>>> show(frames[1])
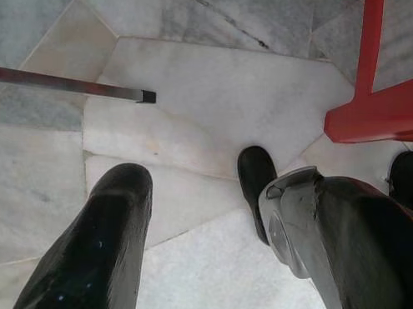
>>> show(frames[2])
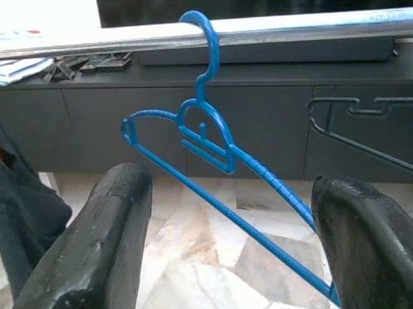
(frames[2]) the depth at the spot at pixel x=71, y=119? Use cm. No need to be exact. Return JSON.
{"result_cm": 106}
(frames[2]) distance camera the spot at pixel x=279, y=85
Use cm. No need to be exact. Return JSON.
{"result_cm": 91}
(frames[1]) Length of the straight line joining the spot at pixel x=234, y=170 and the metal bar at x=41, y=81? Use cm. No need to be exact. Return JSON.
{"result_cm": 37}
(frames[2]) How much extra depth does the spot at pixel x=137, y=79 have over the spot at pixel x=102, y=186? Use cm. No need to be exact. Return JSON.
{"result_cm": 91}
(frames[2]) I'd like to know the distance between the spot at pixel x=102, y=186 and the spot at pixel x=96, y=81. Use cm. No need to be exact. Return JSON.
{"result_cm": 100}
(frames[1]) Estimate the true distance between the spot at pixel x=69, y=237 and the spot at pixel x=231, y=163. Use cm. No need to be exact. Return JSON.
{"result_cm": 60}
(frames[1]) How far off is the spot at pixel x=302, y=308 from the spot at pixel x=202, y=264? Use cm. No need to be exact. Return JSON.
{"result_cm": 22}
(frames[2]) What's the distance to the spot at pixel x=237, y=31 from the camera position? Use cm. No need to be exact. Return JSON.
{"result_cm": 26}
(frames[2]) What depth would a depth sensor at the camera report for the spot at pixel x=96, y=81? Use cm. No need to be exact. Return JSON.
{"result_cm": 101}
